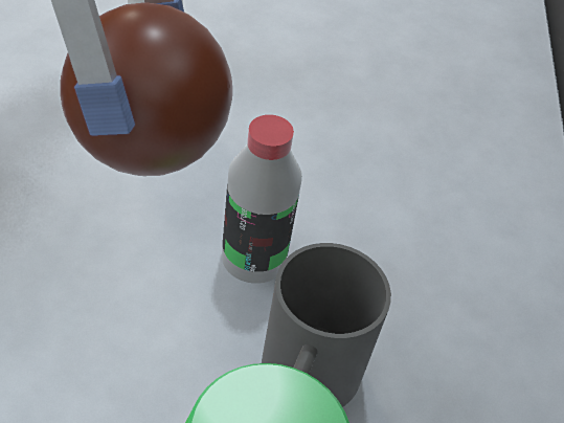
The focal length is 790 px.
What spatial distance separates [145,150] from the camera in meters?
0.285

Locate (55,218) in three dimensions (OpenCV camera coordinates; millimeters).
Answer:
(-183, 5, 629)

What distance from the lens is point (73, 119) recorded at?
28.9cm

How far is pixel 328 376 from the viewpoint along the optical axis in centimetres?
50.3

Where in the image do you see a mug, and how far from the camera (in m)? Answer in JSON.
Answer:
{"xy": [328, 305], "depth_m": 0.562}

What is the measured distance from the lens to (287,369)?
1.345 feet

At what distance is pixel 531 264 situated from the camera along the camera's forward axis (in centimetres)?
65.3

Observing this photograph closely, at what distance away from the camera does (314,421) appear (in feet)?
1.287

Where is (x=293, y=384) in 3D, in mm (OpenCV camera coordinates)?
(6, 89, 404)

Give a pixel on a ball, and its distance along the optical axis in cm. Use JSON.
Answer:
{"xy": [158, 90], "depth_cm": 27.5}

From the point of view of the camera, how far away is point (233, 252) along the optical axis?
59.1 centimetres

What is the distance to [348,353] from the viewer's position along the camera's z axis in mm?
484
